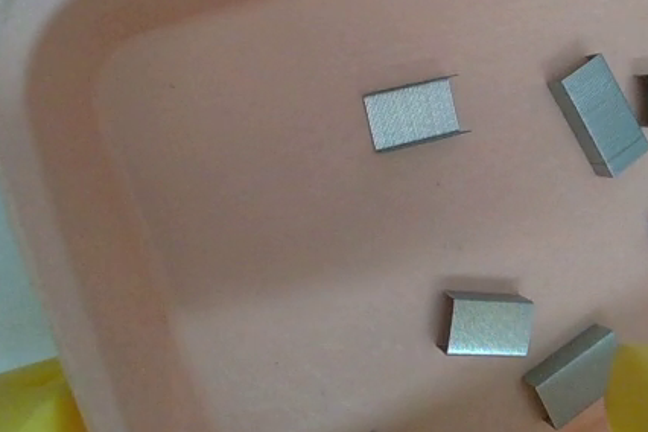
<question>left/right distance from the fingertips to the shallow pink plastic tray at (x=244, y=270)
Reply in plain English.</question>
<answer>Measured sideways from the fingers, the position of the shallow pink plastic tray is 2.5cm left.</answer>
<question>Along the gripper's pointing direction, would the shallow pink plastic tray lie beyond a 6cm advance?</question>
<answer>no</answer>
